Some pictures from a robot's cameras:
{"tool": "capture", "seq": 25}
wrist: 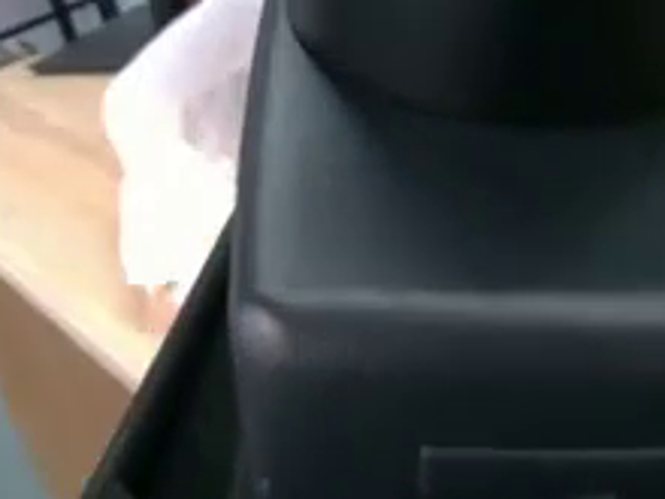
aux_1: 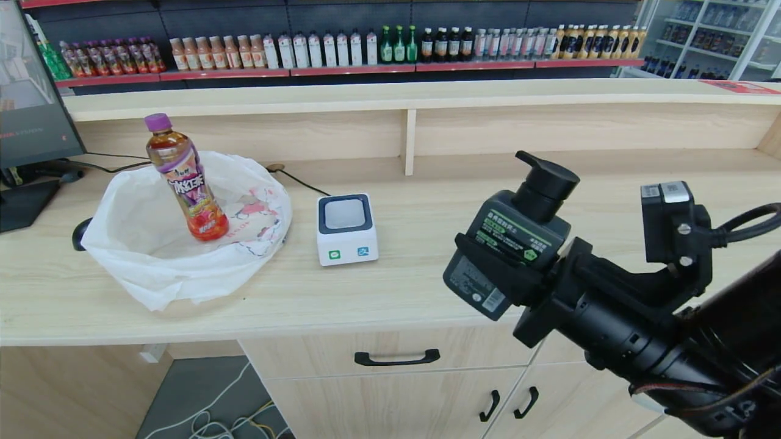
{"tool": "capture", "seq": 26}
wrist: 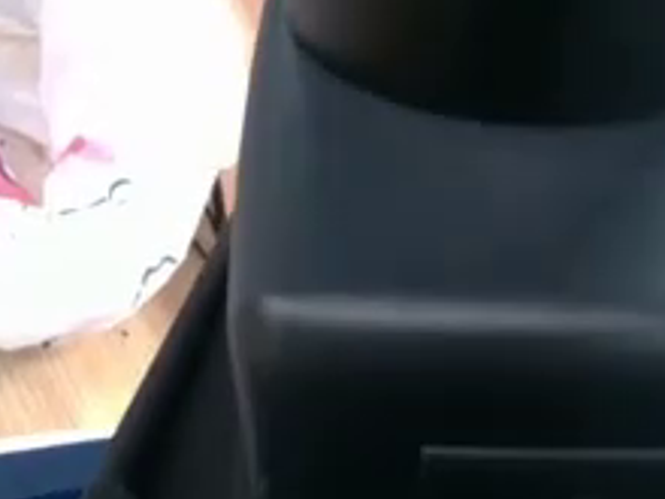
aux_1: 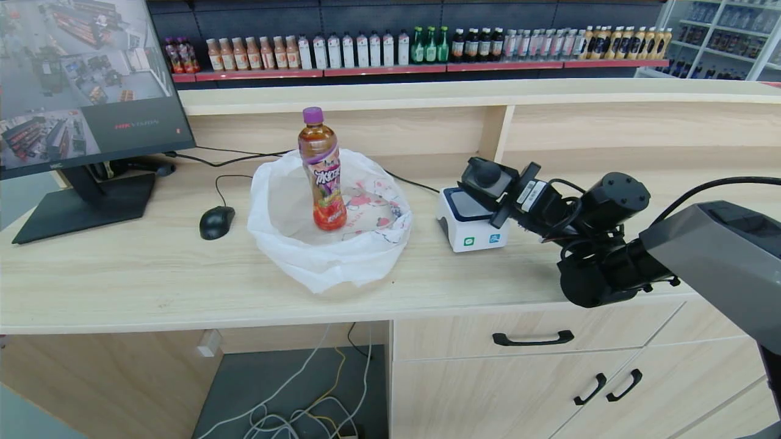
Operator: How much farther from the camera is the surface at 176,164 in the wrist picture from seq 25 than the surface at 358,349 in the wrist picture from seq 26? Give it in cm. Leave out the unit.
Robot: 50.6
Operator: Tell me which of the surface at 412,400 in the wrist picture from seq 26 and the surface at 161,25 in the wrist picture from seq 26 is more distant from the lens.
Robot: surface at 161,25 in the wrist picture from seq 26
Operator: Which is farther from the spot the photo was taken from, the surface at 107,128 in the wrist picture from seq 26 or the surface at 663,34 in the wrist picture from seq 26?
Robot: surface at 107,128 in the wrist picture from seq 26
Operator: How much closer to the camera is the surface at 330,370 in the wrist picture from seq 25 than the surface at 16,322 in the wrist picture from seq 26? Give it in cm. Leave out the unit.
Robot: 18.8
